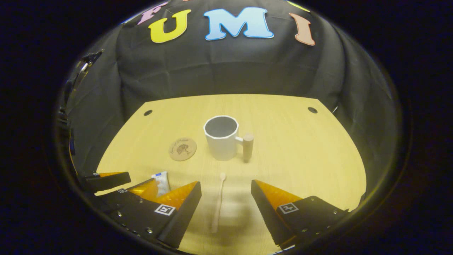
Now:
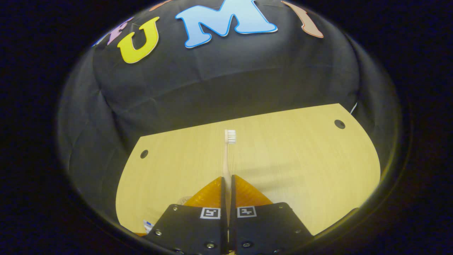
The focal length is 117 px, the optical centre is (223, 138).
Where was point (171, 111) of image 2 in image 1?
[179, 83]
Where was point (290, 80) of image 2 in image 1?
[275, 73]
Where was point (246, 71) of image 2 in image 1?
[244, 62]
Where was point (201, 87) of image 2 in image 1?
[208, 68]
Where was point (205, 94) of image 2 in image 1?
[210, 74]
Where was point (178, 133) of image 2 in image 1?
[183, 98]
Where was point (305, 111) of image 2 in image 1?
[284, 96]
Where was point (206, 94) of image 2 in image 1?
[211, 74]
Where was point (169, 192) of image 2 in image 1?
[171, 130]
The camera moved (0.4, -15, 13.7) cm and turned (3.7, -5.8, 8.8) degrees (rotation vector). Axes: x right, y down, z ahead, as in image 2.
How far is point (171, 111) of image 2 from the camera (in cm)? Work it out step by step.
In image 1: (179, 83)
Lens distortion: too large to triangulate
Estimated depth: about 54.7 cm
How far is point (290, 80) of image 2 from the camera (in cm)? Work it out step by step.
In image 1: (275, 73)
Lens distortion: too large to triangulate
Estimated depth: about 36.0 cm
